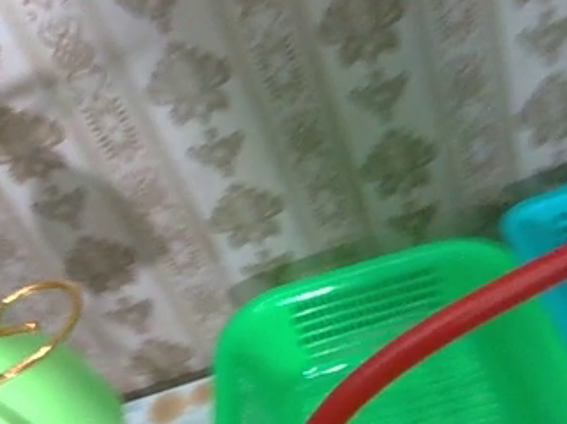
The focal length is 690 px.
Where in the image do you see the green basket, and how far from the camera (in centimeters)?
(347,280), 59.9 centimeters

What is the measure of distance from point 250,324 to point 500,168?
0.264 meters

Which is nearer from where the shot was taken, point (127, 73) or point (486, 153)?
point (127, 73)

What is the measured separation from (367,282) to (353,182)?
89mm

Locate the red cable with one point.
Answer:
(541,270)

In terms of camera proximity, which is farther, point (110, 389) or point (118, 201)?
point (118, 201)

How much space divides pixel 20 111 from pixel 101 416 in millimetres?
249

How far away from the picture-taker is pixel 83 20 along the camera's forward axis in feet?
1.634

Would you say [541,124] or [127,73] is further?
[541,124]

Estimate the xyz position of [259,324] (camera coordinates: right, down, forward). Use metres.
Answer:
(-0.021, 0.099, 0.599)

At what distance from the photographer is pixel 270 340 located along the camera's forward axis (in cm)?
60.8

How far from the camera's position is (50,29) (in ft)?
1.634

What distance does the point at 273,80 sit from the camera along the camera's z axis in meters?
0.544

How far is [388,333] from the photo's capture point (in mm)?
628

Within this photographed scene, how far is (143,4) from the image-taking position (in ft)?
1.635

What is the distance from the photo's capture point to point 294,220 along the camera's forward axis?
2.043 ft

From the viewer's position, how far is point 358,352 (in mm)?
634

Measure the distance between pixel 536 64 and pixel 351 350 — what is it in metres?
0.298

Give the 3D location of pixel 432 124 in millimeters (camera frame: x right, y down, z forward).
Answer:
(126, -74, 585)
